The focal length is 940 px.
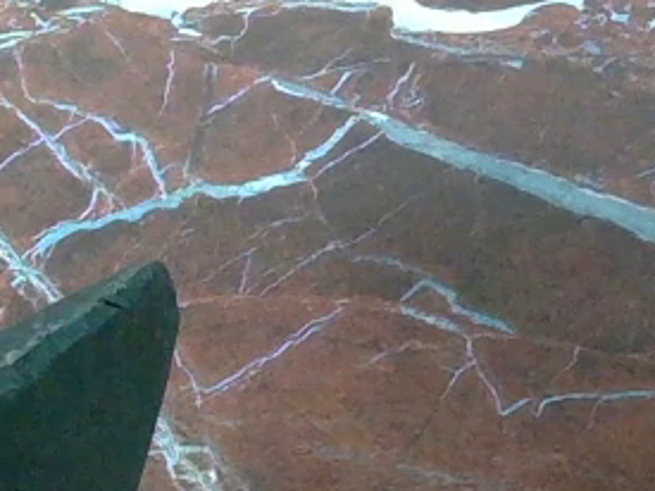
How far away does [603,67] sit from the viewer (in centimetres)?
21.0

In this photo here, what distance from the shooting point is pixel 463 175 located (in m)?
0.208

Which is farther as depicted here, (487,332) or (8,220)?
(8,220)

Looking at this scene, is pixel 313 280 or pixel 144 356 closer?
pixel 144 356

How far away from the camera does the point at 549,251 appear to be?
19.9 centimetres

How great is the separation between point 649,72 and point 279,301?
0.324ft

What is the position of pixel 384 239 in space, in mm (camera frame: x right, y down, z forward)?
(13, -1, 207)

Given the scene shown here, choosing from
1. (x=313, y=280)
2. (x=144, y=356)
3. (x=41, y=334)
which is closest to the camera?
(x=41, y=334)

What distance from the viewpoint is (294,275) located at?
0.208m

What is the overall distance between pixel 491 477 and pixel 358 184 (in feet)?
0.230

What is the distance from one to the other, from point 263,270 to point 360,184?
29 millimetres

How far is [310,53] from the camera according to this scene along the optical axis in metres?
0.226

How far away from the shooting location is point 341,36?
0.743 ft

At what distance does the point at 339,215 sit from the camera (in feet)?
0.693

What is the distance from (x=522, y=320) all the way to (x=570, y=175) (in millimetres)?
35

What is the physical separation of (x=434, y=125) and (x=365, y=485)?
80 millimetres

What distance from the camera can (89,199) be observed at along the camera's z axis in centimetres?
22.5

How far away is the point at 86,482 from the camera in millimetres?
124

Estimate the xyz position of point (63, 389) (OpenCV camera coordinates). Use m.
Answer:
(-0.031, 0.017, 0.117)

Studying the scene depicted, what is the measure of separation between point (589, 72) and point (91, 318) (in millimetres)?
133

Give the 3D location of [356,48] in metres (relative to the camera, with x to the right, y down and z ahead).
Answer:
(0.007, -0.048, 0.225)

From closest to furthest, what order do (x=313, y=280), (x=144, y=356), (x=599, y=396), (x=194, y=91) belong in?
(x=144, y=356)
(x=599, y=396)
(x=313, y=280)
(x=194, y=91)

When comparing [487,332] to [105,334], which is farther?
[487,332]
